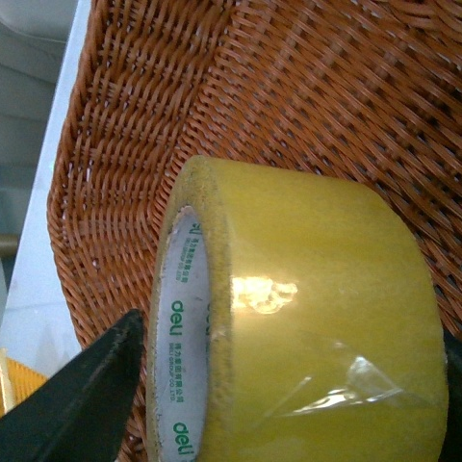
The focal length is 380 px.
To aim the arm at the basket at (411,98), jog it 0.050 m to the right and 0.045 m up.
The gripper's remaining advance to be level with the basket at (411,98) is 0.058 m.
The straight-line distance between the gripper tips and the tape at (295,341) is 0.033 m.
